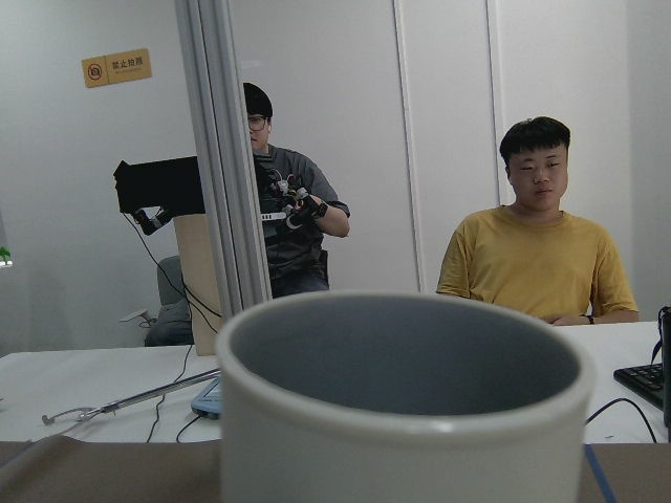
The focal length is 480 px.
depth check: the surface at (225, 230) vs the surface at (24, 427), which is farther
surface at (24, 427)

How far is the surface at (538, 261) from me, looking through this camera (millimeters)? A rough figure will do. Digits only.
1448

What is the distance between the camera and the surface at (617, 117) (millimeters)? A rough figure will do. Digits only.
2241

For this image, is the camera closer to the surface at (250, 261) or not, when compared with the surface at (414, 197)?
Yep

